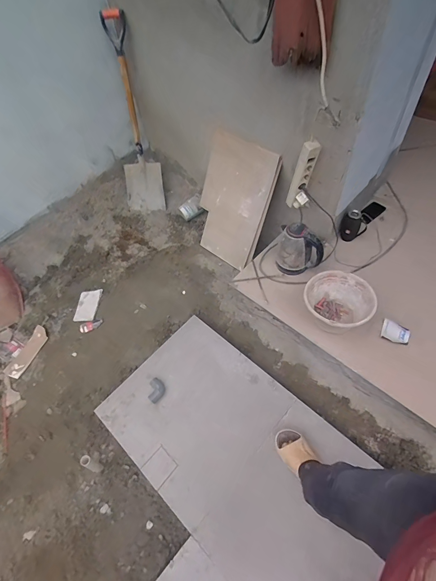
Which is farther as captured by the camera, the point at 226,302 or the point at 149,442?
the point at 226,302

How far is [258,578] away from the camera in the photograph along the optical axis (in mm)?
971

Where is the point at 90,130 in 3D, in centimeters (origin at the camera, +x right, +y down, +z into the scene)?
(-67.7, -84.9, 168.5)

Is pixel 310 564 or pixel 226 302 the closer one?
pixel 310 564

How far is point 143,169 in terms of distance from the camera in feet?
5.850

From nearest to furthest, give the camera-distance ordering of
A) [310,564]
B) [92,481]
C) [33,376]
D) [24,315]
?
[310,564]
[92,481]
[33,376]
[24,315]

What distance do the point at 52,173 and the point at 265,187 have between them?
1140 millimetres

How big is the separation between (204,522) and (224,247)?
115.1 centimetres

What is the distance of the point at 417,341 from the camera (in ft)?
4.027

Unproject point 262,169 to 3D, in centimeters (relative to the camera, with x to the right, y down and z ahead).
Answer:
(19.0, -52.3, 136.5)

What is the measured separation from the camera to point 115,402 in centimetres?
128.9

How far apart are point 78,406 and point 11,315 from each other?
0.589 meters

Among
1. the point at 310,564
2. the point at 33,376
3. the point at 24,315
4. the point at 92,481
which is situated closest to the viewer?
the point at 310,564

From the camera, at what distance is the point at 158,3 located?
3.639ft

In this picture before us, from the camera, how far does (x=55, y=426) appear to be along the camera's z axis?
1.299 meters

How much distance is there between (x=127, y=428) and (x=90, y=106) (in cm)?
155.4

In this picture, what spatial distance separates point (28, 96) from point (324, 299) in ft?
5.435

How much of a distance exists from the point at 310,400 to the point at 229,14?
1349 mm

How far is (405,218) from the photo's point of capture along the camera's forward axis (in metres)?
1.587

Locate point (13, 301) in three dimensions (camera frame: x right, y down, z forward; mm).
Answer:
(-990, 56, 1537)

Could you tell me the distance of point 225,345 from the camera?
136.5cm

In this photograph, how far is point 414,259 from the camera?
4.775 ft

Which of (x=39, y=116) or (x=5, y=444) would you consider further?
(x=39, y=116)
